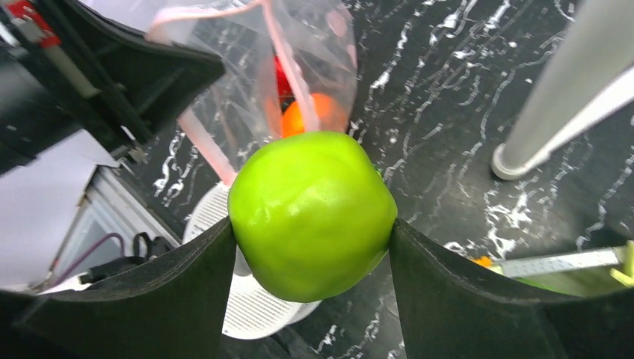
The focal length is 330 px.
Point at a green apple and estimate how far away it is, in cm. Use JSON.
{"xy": [312, 213], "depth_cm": 12.2}
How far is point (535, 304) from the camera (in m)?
0.050
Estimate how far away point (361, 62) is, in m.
0.447
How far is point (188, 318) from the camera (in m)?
0.092
